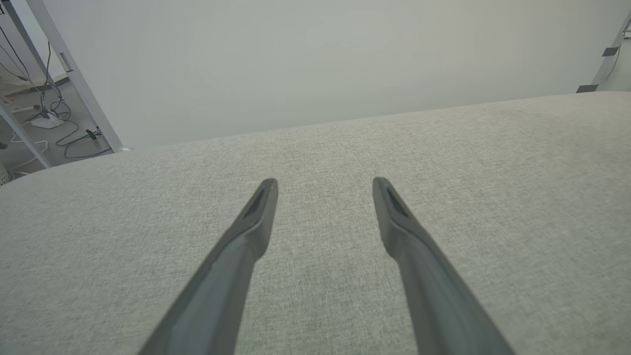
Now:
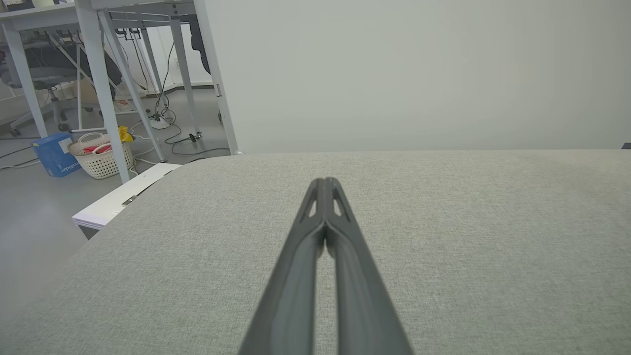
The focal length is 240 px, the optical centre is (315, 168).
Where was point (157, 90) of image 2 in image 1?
[45, 81]
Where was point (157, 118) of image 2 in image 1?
[45, 115]
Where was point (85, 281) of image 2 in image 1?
out of view
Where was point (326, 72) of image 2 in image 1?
[220, 17]
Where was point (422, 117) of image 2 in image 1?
[361, 74]
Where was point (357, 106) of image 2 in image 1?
[274, 66]
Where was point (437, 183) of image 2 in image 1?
[392, 172]
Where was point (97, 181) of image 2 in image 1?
out of view
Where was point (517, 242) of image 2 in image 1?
[558, 284]
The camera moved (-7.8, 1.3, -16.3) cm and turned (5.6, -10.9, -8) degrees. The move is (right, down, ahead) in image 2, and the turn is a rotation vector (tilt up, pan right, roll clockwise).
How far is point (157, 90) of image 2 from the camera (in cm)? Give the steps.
Match in image 1: (45, 81)
Lens distortion: too large to triangulate
Depth by eye ≈ 236.7 cm
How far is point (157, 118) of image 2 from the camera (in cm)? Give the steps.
Match in image 1: (45, 115)
Lens distortion: too large to triangulate
Depth by eye ≈ 192.9 cm
